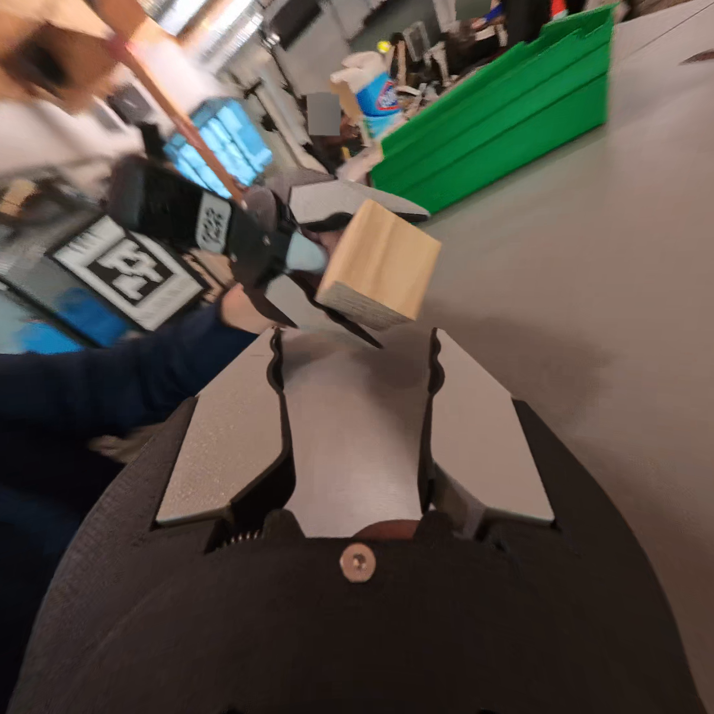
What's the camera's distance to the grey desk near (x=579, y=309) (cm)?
About 20 centimetres from the camera.
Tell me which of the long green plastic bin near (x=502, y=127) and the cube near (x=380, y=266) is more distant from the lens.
The long green plastic bin.
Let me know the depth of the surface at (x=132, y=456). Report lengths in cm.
Looks like 40 centimetres.
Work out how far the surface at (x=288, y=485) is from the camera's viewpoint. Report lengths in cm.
Close to 8 centimetres.
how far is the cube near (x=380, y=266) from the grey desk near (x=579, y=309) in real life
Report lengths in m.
About 0.14 metres, straight-line.
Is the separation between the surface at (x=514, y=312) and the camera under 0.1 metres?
No.
